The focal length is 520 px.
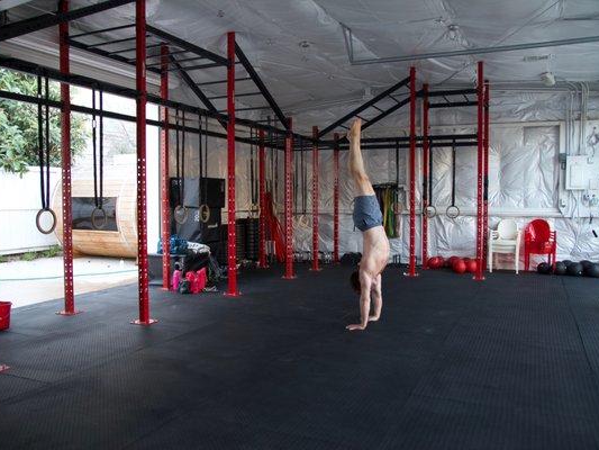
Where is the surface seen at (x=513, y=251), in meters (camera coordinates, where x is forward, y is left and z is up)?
(8.68, -3.57, -0.44)

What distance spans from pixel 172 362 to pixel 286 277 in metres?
4.20

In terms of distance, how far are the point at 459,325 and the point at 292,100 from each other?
6.21 metres

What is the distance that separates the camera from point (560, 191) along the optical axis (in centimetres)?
869

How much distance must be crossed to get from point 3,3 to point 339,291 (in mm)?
4769

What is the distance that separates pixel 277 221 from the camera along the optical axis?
32.5 ft

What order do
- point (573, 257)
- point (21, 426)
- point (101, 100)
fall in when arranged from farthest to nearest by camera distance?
1. point (573, 257)
2. point (101, 100)
3. point (21, 426)

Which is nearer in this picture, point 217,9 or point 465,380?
point 465,380

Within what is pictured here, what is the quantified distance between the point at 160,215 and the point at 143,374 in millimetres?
4874

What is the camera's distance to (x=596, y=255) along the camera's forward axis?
28.0ft

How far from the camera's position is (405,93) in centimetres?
948

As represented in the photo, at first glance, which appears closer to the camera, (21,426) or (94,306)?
(21,426)

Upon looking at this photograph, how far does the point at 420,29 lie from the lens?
6035mm

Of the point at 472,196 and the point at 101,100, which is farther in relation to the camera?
the point at 472,196

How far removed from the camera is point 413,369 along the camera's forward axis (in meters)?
3.74

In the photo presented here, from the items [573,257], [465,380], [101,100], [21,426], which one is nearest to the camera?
[21,426]

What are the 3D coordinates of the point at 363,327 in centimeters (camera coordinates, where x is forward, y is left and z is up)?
(481, -59, -95)

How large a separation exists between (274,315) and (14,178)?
8.49 m

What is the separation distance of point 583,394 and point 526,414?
1.92ft

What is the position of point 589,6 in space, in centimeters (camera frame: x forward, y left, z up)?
(506, -283, 213)

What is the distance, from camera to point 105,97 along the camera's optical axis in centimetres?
1657

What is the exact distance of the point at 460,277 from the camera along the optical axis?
8.10m

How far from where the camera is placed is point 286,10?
18.2 feet
